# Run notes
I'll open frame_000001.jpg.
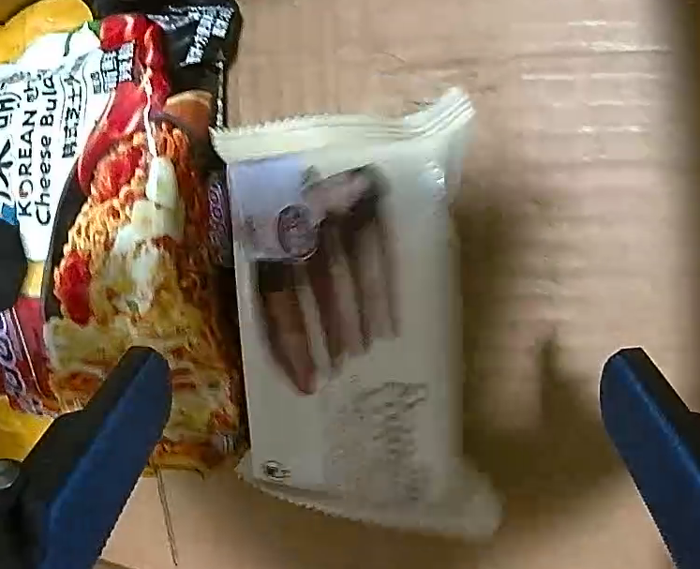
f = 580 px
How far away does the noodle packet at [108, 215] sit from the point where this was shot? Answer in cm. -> 15.8
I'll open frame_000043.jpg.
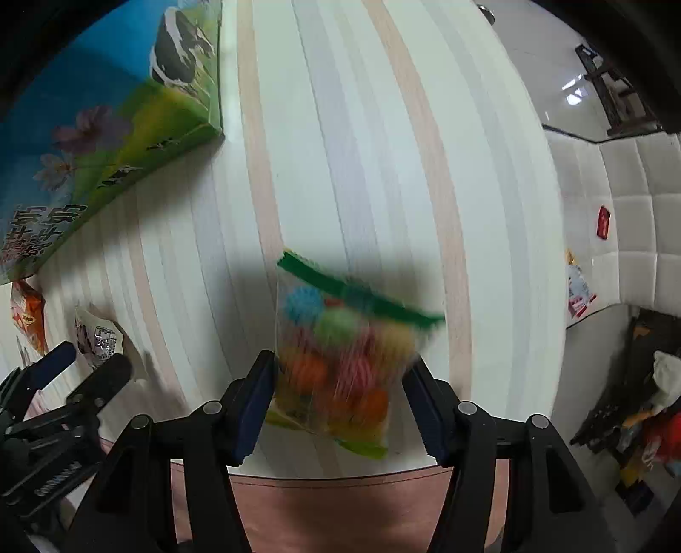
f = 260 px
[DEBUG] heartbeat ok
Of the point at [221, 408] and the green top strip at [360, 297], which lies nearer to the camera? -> point at [221, 408]
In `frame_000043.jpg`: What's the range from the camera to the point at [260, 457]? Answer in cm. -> 15.7
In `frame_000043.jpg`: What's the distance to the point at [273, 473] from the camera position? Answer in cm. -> 15.9
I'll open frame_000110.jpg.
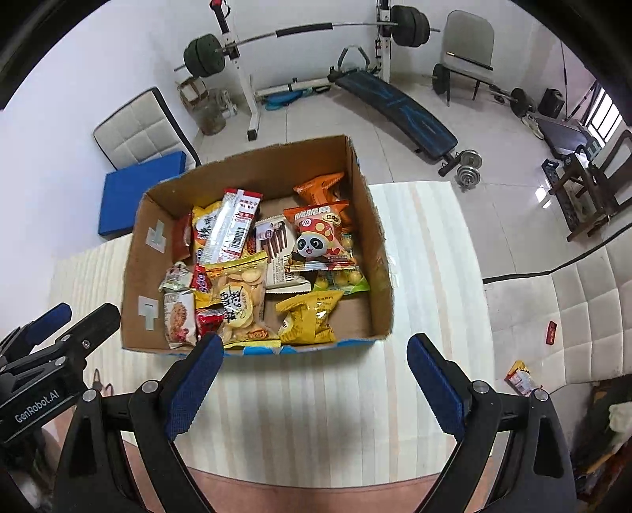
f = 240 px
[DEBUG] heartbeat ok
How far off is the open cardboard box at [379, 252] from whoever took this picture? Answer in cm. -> 23.5
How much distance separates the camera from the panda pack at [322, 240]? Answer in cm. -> 26.7
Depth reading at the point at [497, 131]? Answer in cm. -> 123.7
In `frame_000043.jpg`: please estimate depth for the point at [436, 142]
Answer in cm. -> 12.2
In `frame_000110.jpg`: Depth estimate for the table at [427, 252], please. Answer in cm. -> 32.7
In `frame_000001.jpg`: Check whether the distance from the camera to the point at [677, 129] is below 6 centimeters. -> Nope.
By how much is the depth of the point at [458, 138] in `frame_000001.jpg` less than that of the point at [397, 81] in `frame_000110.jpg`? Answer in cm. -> 135.9
